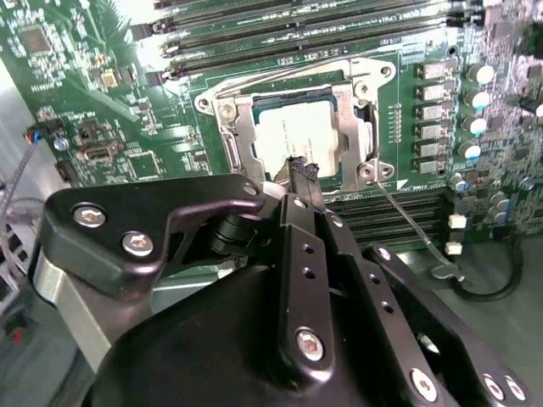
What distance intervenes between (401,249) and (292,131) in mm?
114

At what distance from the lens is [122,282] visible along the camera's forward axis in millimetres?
68

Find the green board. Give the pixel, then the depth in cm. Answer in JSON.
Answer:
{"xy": [111, 111], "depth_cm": 18.0}

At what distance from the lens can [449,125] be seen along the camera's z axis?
178 mm

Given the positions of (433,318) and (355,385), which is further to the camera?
(433,318)

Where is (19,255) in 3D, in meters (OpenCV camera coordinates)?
(-0.176, 0.038, 0.233)

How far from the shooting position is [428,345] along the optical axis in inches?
3.76

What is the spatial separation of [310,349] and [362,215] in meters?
0.154

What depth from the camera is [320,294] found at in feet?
0.258

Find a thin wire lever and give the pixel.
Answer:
[417, 230]

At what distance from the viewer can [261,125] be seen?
6.87 inches

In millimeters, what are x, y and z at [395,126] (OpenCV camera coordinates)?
(67, -40, 180)

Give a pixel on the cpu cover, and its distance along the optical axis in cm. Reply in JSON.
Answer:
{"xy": [236, 126], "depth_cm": 17.9}

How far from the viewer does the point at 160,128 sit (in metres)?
0.184

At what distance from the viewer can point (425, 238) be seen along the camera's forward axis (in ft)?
0.688

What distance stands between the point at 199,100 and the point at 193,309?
5.17 inches

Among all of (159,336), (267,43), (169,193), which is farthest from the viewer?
(267,43)

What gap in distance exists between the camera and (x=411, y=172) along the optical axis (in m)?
0.194

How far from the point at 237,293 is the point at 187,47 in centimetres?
12.9

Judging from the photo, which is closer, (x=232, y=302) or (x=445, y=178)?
(x=232, y=302)
